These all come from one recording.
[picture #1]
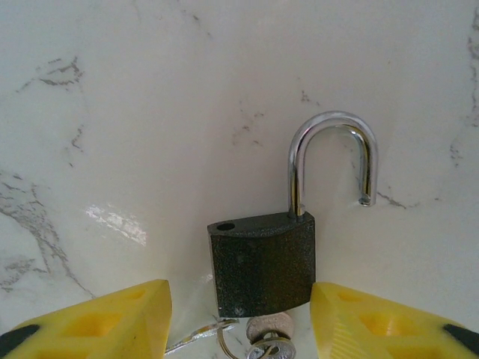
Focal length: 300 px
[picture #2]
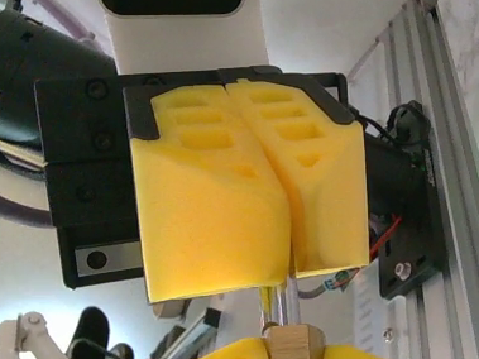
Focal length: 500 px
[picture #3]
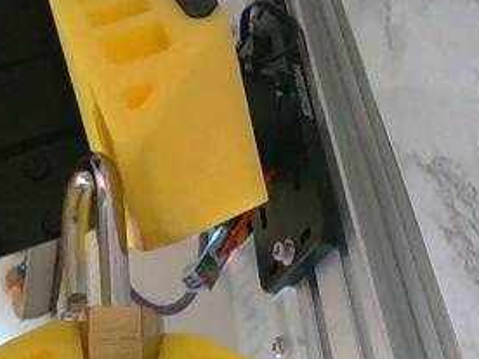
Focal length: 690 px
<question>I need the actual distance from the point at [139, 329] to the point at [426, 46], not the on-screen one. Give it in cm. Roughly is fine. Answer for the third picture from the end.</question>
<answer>10 centimeters</answer>
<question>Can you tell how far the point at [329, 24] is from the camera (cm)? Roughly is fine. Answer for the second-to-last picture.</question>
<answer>67 centimeters</answer>
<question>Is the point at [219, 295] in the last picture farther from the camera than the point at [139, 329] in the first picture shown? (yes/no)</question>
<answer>yes</answer>
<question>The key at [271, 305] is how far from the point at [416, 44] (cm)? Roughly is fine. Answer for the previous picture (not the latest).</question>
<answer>53 centimeters</answer>
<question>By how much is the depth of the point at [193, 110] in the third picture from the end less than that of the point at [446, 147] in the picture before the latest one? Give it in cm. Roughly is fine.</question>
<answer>33 centimeters</answer>
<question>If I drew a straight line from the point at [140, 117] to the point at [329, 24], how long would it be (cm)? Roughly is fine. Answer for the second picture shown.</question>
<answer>61 centimeters</answer>
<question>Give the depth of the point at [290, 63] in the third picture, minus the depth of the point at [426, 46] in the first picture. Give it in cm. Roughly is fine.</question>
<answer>35 centimeters</answer>
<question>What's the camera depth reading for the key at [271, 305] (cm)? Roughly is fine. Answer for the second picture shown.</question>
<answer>9 centimeters</answer>
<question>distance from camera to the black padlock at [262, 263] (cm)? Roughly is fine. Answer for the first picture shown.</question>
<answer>9 centimeters</answer>
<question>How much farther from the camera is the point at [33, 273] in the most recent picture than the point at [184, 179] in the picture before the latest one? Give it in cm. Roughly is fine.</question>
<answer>176 centimeters</answer>
